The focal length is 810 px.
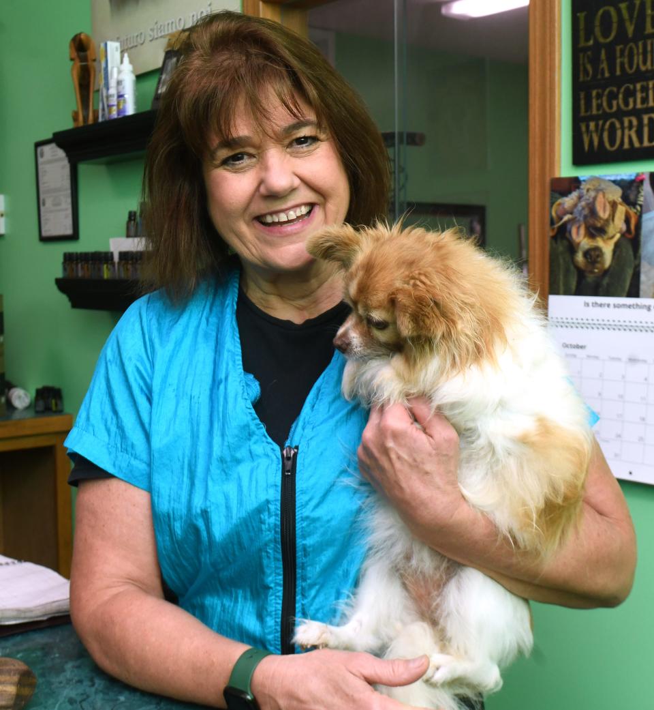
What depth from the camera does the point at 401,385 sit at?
144 centimetres

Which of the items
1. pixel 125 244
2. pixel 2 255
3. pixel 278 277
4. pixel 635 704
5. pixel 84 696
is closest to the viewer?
pixel 84 696

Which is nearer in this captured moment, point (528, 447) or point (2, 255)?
point (528, 447)

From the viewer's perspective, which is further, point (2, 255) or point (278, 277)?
point (2, 255)

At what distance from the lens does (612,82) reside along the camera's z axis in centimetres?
203

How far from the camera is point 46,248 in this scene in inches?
175

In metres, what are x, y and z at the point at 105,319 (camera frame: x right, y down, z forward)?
(-1.09, -0.17, 3.96)

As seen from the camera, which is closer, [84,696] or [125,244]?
[84,696]

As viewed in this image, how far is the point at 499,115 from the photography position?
2652mm

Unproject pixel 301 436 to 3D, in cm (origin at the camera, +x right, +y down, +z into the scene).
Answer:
(-5, 15, 147)

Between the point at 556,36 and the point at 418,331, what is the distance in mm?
1221

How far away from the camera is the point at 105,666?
1.39 metres

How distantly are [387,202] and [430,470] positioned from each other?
680 millimetres

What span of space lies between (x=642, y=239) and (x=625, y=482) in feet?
2.08

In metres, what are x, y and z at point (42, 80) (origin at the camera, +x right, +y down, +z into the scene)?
(-1.51, -1.46, 4.28)

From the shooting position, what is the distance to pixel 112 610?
4.64 feet

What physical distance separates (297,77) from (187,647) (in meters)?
1.05

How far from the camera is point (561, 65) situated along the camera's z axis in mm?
2141

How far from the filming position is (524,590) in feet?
4.71

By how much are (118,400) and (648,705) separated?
1606 mm

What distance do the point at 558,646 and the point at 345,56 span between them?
217 centimetres

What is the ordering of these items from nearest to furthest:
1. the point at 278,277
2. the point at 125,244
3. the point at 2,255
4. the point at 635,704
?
the point at 278,277 → the point at 635,704 → the point at 125,244 → the point at 2,255

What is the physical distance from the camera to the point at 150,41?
3.51 meters
